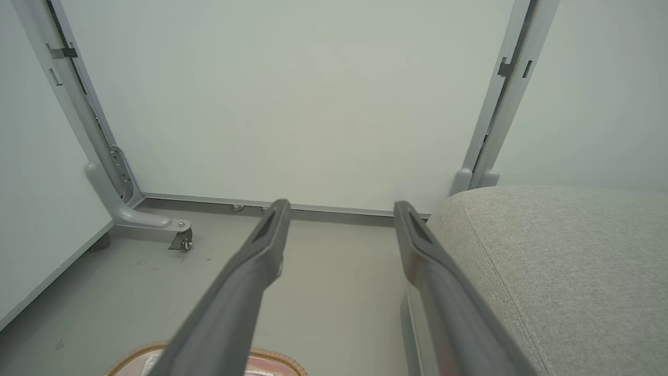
Need depth of point x=562, y=56 from the camera. 20.3 inches
Work out whether point x=555, y=333 or point x=278, y=119 is the more distant one. point x=278, y=119
Please tell me the depth of point x=110, y=146 as seen from the camera. 27.8 inches
Point x=215, y=161 and point x=53, y=311: distance? 19.7 inches
Looking at this photo, what's the depth of point x=444, y=174? 27.0 inches
How far apart, point to point, are point x=110, y=146 and point x=562, y=56? 44.1 inches
